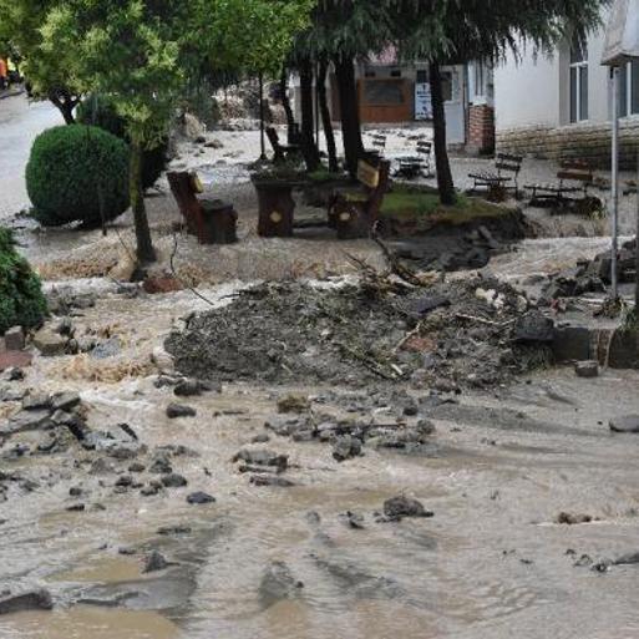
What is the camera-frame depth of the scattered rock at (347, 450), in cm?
927.3
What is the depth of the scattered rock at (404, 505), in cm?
783.4
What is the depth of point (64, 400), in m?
10.492
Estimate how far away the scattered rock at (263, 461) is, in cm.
910.2
